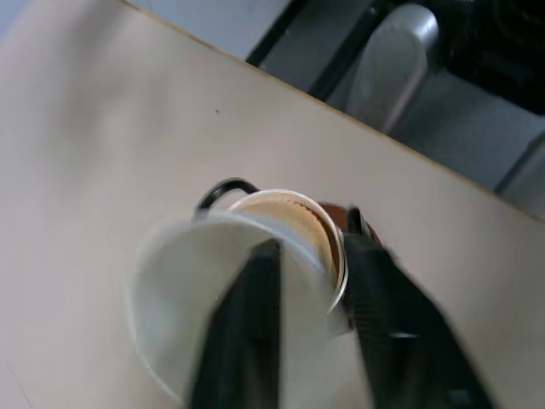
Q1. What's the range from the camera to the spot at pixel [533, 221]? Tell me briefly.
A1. In camera coordinates, the spot at pixel [533, 221] has a depth of 216 millimetres.

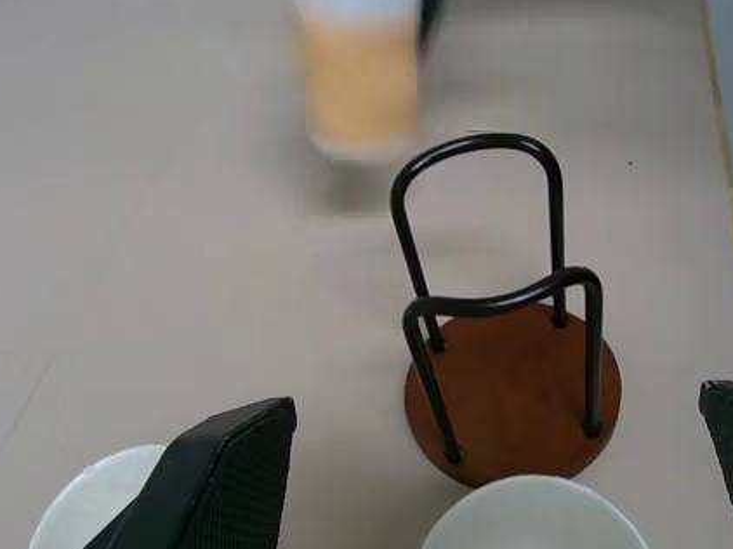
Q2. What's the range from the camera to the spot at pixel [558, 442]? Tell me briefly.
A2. In camera coordinates, the spot at pixel [558, 442] has a depth of 286 millimetres.

